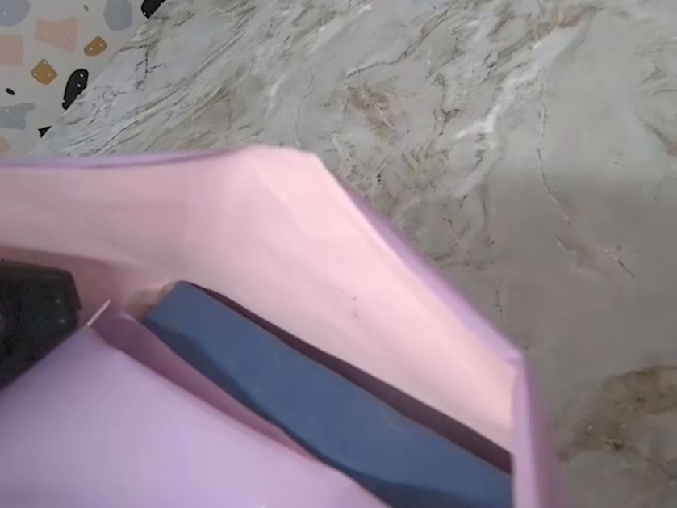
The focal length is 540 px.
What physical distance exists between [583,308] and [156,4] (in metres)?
0.673

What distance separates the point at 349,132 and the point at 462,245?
140mm

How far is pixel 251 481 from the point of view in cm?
11.8

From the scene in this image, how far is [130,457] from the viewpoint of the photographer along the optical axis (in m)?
0.132

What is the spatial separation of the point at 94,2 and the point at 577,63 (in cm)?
57.2

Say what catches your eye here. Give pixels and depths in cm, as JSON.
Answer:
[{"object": "gift box", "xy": [364, 422], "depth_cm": 12.2}]

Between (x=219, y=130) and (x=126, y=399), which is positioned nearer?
(x=126, y=399)

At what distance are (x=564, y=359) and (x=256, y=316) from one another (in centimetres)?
14.8

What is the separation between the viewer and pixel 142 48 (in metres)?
0.636

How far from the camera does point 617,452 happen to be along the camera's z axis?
0.199 m

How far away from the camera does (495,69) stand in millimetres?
362

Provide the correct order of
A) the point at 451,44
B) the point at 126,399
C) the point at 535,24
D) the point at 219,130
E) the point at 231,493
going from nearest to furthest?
the point at 231,493 < the point at 126,399 < the point at 535,24 < the point at 451,44 < the point at 219,130

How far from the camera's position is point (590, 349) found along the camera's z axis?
22.8cm

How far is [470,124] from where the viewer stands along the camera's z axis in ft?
1.133

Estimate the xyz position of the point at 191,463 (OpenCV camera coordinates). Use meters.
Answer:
(-0.031, 0.044, 0.126)

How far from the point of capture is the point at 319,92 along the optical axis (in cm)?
44.4

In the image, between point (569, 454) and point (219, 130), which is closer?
point (569, 454)

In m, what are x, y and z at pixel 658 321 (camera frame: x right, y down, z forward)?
(0.143, 0.028, 0.218)
